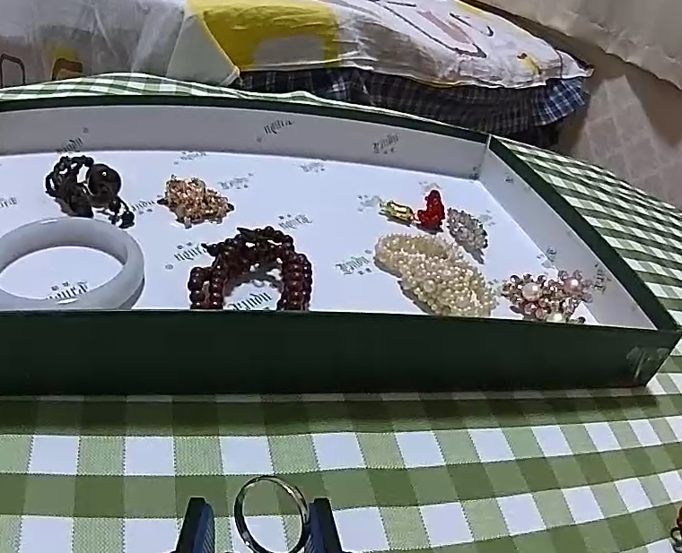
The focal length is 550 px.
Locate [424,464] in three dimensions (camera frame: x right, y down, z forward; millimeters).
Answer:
(28, 59, 167)

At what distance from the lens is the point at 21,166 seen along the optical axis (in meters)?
0.28

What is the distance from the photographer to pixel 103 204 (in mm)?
253

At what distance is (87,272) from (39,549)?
0.12 meters

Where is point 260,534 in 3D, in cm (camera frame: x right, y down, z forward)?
(-2.0, 6.8, 13.4)

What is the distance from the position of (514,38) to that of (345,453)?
4.717 feet

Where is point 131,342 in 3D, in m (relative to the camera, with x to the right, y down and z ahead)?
(-0.059, 0.018, 0.149)

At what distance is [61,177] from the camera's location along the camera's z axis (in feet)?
0.81

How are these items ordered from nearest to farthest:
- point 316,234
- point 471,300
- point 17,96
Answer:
1. point 471,300
2. point 316,234
3. point 17,96

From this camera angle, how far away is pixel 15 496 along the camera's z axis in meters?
0.12

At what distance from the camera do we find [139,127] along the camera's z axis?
31.0cm

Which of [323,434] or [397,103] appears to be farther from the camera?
[397,103]

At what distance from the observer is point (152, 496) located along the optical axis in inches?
5.32

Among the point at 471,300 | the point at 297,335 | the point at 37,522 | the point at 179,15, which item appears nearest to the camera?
the point at 37,522

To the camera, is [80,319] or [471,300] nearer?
[80,319]

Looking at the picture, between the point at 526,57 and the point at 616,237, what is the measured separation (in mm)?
1036

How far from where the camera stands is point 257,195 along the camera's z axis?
0.953 feet

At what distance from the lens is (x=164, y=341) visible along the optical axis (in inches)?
5.97

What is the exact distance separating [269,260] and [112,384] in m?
0.09

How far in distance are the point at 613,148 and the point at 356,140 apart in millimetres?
1537

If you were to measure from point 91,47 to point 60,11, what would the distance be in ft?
0.33

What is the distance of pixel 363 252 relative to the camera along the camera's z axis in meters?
0.27

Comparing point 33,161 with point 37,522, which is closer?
point 37,522
